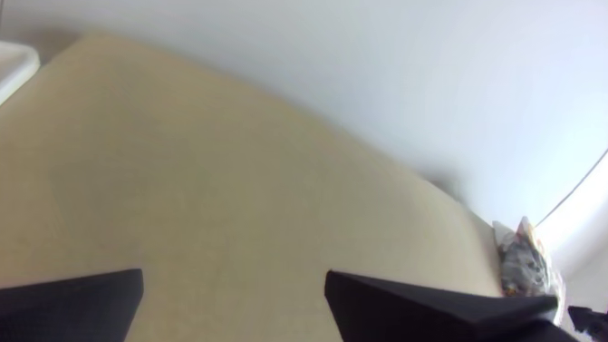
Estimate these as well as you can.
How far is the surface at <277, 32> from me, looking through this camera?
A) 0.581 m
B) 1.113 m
A)
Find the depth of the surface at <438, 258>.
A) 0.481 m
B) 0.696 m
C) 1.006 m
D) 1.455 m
A)
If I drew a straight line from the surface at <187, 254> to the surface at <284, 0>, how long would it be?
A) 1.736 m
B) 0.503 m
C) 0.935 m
B)
